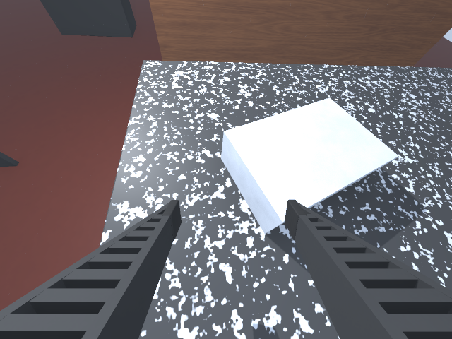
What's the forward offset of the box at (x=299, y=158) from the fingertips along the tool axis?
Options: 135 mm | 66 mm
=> 66 mm
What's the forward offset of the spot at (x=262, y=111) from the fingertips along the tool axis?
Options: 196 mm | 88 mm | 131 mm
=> 196 mm
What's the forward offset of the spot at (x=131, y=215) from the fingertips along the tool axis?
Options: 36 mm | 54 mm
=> 54 mm
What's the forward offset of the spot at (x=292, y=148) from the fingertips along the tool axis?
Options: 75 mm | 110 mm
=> 75 mm
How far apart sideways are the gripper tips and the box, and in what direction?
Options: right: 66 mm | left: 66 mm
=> right: 66 mm
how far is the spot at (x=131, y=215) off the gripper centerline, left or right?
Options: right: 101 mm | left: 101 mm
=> left: 101 mm
